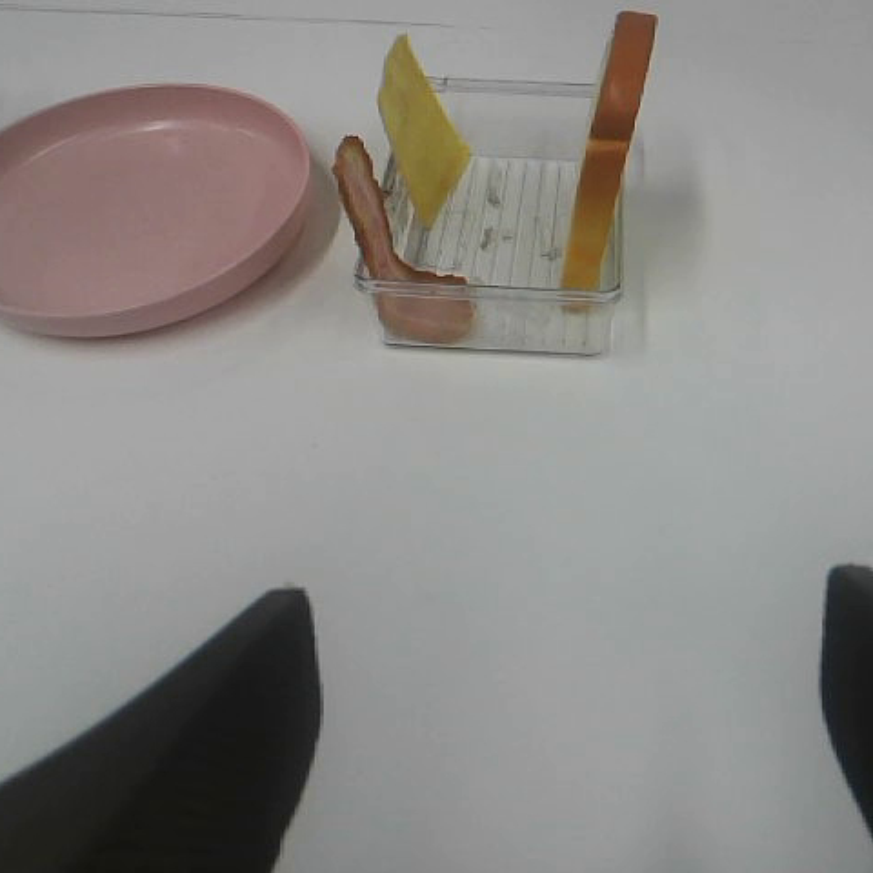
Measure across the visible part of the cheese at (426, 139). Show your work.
Actual size ≈ 8.7 cm
Opposite edges: (391, 48), (447, 193)
Apparent size = √((447 - 391)² + (193 - 48)²) = 155 px
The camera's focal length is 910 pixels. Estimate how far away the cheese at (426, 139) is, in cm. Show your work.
Depth = focal length · actual size / apparent size = 910 · 8.7 / 155 = 51.1 cm
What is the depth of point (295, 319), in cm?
49.2
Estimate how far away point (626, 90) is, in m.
0.421
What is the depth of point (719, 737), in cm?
34.9
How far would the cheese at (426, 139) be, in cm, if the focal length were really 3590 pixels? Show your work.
Depth = focal length · actual size / apparent size = 3590 · 8.7 / 155 = 201.5 cm
